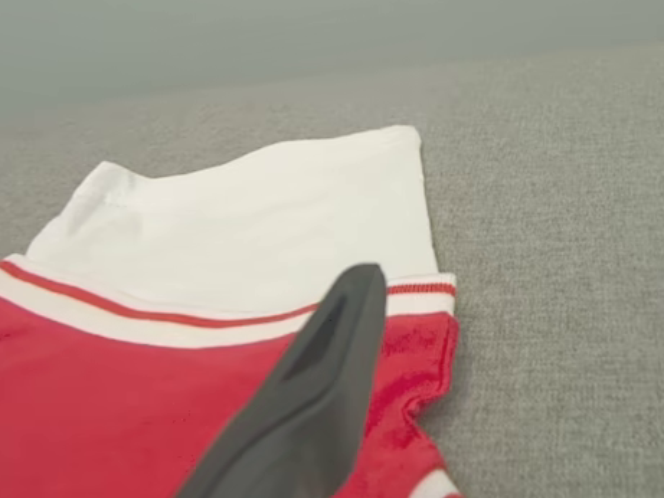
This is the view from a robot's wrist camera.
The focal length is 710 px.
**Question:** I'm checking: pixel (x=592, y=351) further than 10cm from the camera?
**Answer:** Yes

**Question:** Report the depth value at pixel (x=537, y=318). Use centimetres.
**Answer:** 18.0

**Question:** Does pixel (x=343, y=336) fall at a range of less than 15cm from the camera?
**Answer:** Yes

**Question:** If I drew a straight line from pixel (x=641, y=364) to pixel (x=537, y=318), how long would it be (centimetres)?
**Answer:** 3.0

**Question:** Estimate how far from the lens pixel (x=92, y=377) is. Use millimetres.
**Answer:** 220

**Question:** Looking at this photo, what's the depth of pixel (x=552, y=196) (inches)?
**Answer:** 8.7

